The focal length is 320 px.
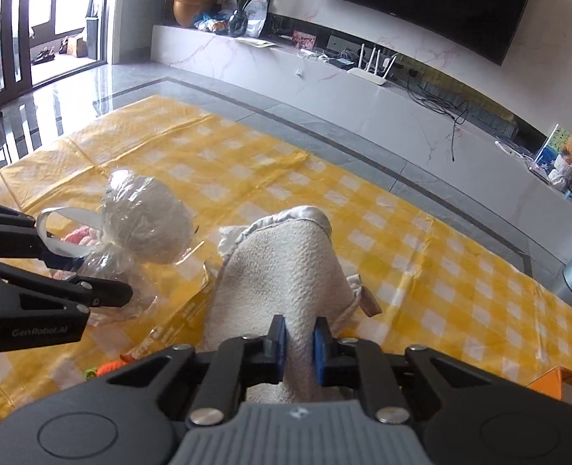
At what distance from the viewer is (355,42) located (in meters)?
1.582

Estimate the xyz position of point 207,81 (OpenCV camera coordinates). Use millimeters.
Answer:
(-517, -989, 1866)

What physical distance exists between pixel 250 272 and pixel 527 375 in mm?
379

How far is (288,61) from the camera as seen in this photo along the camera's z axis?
5.232 feet

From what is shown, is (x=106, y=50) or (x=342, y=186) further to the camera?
(x=106, y=50)

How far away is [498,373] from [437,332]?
0.319 feet

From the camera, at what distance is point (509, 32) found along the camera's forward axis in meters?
1.012

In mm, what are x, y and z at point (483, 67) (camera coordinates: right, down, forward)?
(1021, -893, 1266)

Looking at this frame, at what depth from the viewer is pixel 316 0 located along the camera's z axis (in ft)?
5.004

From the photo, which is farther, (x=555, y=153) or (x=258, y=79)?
(x=258, y=79)

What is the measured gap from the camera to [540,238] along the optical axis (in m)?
1.319

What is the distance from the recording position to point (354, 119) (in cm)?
159.5

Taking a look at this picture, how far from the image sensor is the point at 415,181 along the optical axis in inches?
56.94

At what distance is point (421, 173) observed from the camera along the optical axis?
4.961ft

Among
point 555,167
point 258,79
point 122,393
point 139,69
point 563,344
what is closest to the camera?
point 122,393

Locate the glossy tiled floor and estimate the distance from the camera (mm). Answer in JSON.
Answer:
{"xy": [73, 90], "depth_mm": 1596}

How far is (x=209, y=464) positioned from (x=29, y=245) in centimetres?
19.9

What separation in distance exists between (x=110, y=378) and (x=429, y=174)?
1.700 metres
